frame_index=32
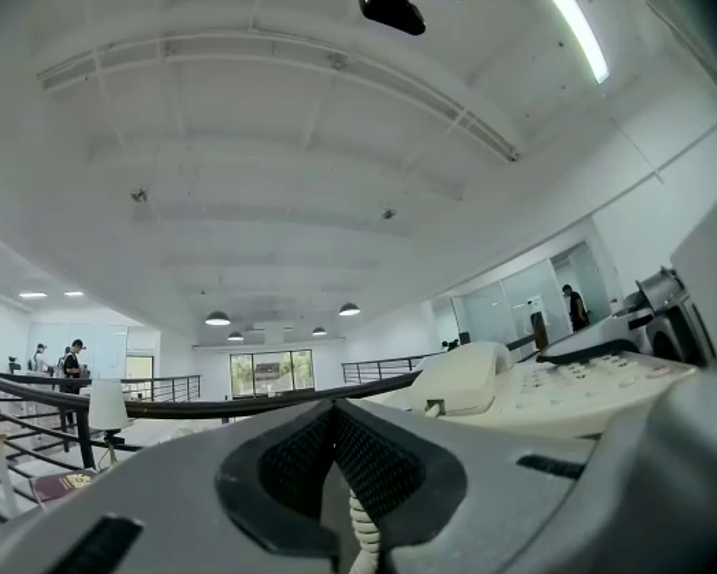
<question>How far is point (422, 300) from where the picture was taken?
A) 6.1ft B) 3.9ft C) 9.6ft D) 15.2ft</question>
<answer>D</answer>
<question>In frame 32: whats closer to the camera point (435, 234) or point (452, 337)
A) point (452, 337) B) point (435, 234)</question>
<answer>B</answer>
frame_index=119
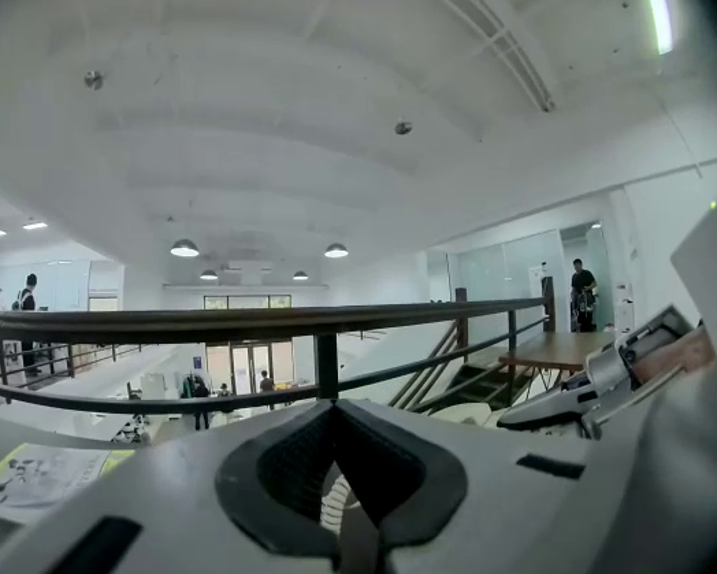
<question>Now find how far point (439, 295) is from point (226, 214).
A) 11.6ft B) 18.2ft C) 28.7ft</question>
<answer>B</answer>
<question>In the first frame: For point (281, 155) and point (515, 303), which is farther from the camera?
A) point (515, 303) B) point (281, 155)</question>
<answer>A</answer>
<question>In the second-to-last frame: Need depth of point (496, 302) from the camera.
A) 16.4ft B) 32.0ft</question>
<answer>A</answer>
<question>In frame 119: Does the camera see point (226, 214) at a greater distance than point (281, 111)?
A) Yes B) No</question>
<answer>A</answer>
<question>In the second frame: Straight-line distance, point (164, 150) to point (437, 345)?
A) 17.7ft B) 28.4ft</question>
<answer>A</answer>
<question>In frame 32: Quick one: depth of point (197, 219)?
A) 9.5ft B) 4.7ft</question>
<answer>A</answer>
